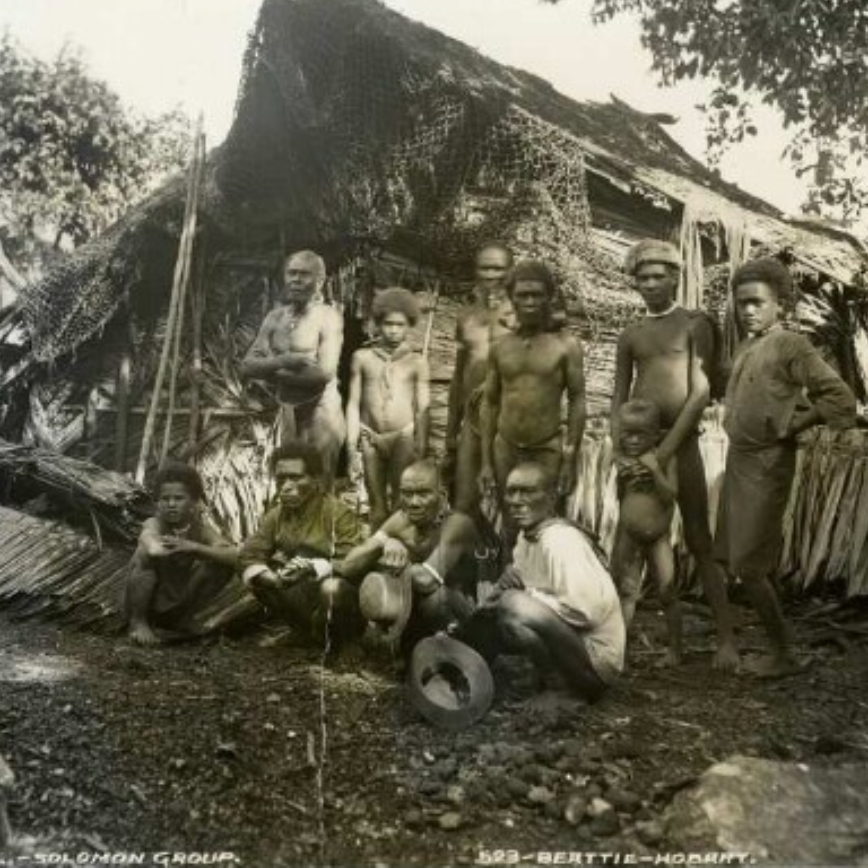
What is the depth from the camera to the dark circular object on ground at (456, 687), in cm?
284.0
